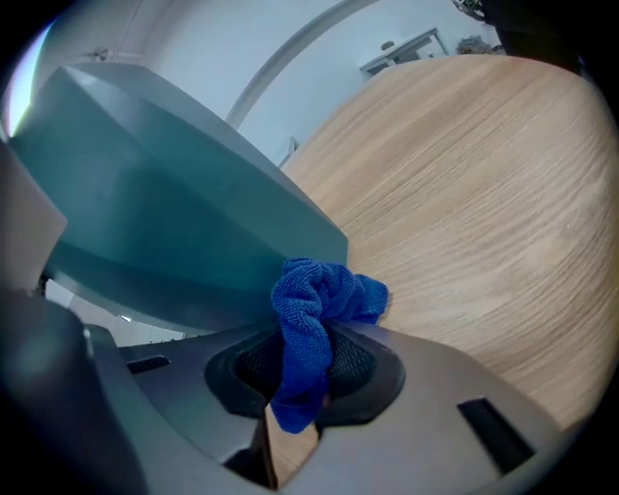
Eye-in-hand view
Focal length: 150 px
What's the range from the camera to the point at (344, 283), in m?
0.102 m.
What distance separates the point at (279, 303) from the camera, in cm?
8.1 cm.
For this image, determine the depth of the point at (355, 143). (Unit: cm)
25.4 cm.
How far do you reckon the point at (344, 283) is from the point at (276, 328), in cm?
5.5 cm.
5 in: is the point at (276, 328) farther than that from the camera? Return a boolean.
False
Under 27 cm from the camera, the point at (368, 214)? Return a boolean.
True
